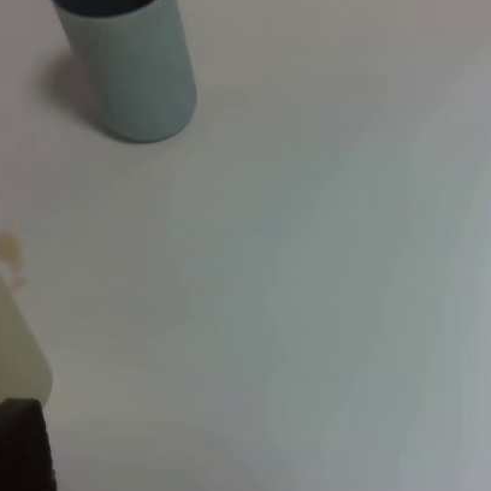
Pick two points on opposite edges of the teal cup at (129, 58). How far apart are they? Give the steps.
Actual size ≈ 6.0 cm
Edges: (83, 69), (185, 46)
Size in pixels = √((185 - 83)² + (69 - 46)²) = 105 px
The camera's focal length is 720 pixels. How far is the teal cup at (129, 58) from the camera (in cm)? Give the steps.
Distance = focal length · actual size / size in pixels = 720 · 6.0 / 105 = 41.1 cm
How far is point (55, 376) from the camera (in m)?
0.371
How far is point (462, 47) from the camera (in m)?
0.527
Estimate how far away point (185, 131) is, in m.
0.476
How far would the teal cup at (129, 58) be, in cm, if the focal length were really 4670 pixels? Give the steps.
Distance = focal length · actual size / size in pixels = 4670 · 6.0 / 105 = 266.9 cm
